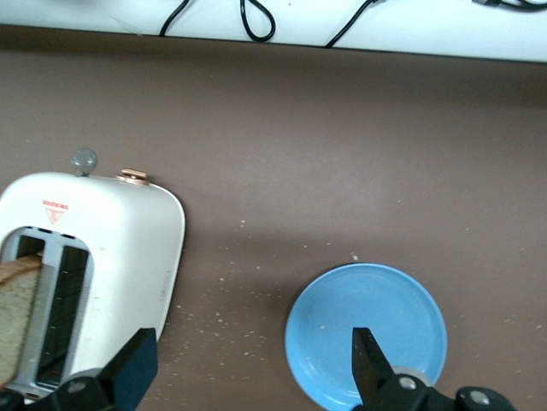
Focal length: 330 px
Can you confirm whether the gripper is to the right of the blue plate at 373,295? Reply YES or NO.
NO
With respect to the blue plate at 373,295, is the toaster on the right or the left as seen in the photo?
left
The toaster doesn't move, so does the blue plate at 373,295 have to travel farther from the camera or closer to the camera to get to it?
closer
